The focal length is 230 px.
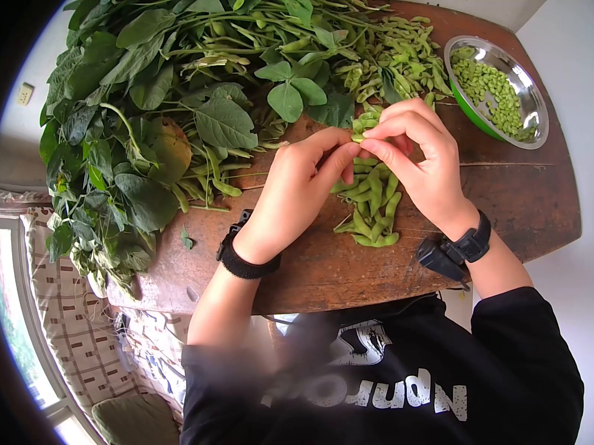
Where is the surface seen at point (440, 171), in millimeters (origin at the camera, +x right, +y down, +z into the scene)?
(118, -44, 159)

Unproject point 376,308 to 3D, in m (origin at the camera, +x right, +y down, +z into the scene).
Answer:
(0.138, 0.157, 0.371)

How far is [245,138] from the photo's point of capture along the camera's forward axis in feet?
0.892

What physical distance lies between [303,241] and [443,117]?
0.929ft

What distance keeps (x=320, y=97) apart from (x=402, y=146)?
117mm

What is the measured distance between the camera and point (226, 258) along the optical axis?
0.687 ft

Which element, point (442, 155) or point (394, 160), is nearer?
point (442, 155)

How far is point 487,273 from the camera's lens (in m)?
0.199

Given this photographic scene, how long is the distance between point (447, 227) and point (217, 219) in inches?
11.63

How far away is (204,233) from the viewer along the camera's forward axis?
1.054ft

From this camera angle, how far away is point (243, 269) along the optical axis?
0.204 metres

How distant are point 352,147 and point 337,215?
11.2 centimetres

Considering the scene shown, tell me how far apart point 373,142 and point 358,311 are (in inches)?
12.21

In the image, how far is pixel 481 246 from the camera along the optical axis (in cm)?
18.2

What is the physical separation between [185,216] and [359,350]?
12.62 inches

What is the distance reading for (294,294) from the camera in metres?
0.294

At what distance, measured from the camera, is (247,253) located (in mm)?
205

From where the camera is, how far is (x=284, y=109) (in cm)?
25.6

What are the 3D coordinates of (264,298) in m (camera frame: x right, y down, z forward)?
(-0.047, 0.105, 0.303)
